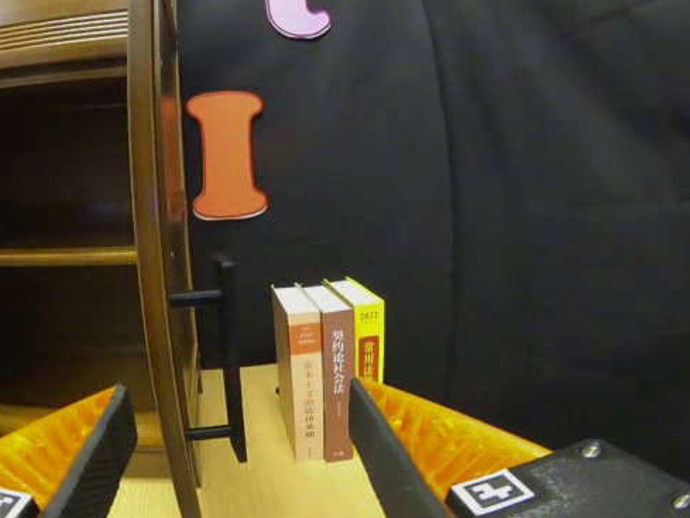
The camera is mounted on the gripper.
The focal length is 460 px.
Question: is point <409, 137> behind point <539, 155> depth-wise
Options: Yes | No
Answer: Yes

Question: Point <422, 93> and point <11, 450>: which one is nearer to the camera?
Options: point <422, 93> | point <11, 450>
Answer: point <11, 450>

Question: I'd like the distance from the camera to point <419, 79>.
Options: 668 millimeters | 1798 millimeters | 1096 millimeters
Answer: 1096 millimeters

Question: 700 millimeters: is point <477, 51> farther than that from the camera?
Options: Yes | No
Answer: Yes

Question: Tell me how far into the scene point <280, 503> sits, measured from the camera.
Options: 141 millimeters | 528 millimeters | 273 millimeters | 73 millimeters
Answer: 528 millimeters

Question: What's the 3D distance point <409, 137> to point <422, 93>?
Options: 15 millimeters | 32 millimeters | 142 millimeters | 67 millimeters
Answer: 142 millimeters

